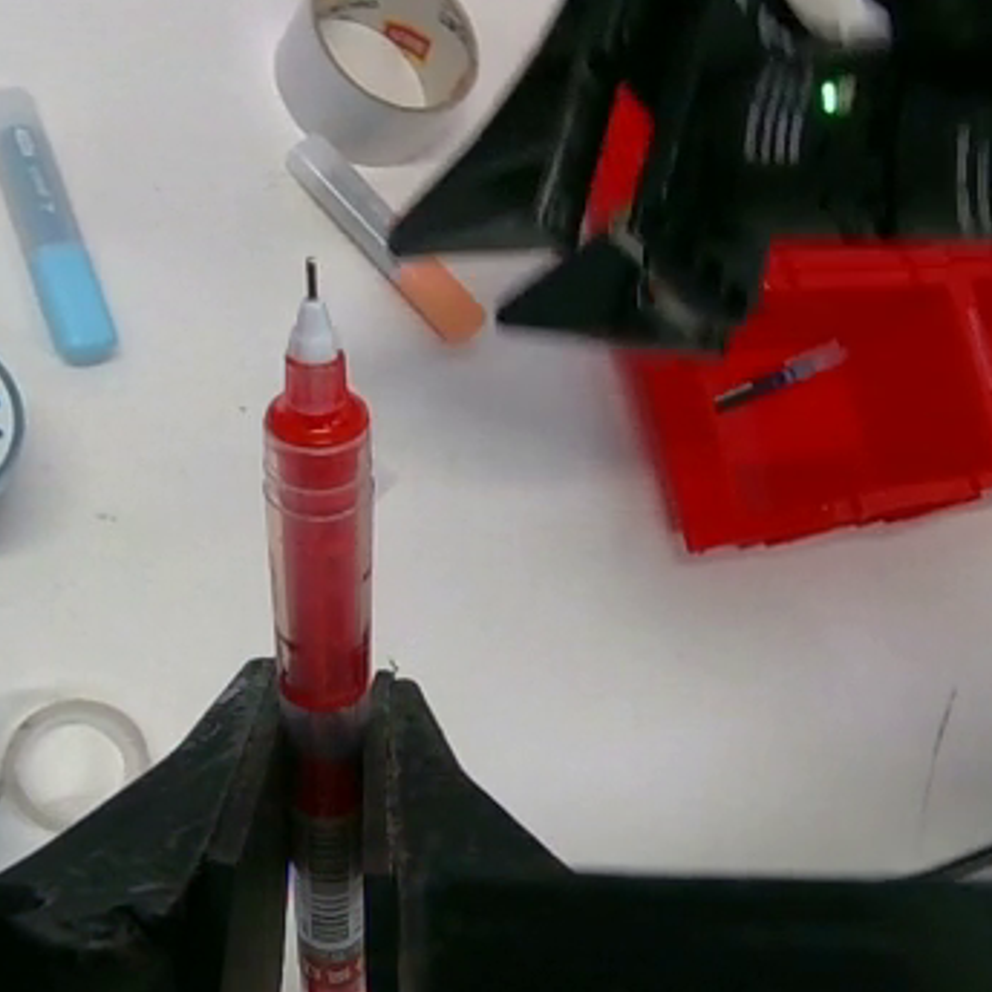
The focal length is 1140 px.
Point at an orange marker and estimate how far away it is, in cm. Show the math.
Pixel: (341, 194)
Opposite edges: (298, 144), (474, 336)
Size in the image = √((474 − 298)² + (336 − 144)²) = 260 px
Physical size ≈ 11.9 cm
Depth = focal length × physical size / size in the image = 1140 × 11.9 / 260 = 52.2 cm
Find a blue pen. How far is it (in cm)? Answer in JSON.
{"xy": [73, 304], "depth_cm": 44.6}
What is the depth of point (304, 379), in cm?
9.8
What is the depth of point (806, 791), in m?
0.574
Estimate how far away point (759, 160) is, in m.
0.310
